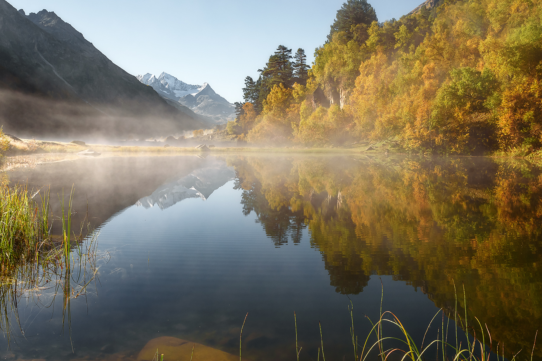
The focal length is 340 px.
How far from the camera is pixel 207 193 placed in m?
19.2

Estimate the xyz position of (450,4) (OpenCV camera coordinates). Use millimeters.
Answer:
(30263, -30477, 62389)

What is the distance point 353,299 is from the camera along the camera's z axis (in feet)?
21.3

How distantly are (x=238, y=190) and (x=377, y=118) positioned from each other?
4501cm

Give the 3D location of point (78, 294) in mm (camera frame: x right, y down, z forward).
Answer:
(-3627, 2140, 6070)

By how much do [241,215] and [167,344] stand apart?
29.4 feet

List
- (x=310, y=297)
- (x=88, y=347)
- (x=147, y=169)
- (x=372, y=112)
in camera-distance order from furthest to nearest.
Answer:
(x=372, y=112), (x=147, y=169), (x=310, y=297), (x=88, y=347)

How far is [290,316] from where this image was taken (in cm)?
581

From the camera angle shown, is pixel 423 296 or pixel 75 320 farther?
pixel 423 296

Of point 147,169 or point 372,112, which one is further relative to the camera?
point 372,112

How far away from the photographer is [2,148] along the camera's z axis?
32.6m

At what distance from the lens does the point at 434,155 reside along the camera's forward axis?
49253 mm

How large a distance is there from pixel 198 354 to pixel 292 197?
12929mm

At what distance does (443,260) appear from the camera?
857 cm

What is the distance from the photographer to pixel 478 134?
44.1 m

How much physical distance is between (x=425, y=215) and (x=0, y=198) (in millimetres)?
13460

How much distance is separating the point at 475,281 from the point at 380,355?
4.16m

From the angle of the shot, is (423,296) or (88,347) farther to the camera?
(423,296)

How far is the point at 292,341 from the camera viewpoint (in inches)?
198

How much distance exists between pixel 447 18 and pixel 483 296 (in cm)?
6210

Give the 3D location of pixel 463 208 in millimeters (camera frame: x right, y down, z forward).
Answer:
(7199, 1021, 14251)

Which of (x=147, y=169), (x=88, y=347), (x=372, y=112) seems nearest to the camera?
(x=88, y=347)

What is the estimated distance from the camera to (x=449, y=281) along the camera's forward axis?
7.40 metres
